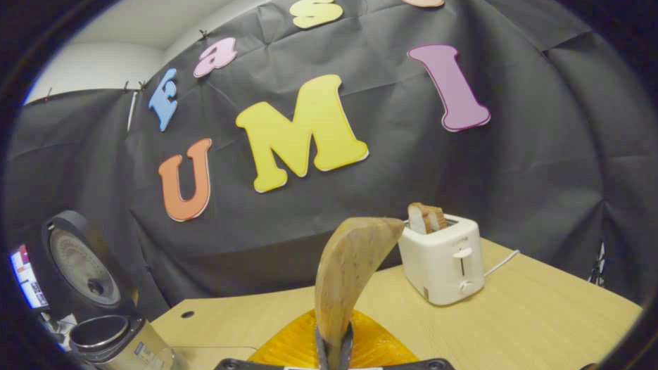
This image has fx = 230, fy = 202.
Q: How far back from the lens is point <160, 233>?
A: About 30.1 inches
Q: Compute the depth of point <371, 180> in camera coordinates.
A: About 22.3 inches
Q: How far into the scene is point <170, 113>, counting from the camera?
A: About 32.6 inches
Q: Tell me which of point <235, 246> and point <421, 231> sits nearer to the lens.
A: Point <421, 231>
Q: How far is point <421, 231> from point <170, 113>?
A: About 43.5 inches
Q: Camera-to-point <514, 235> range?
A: About 19.8 inches
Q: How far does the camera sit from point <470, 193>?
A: About 20.8 inches
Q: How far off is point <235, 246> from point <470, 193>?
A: About 28.2 inches
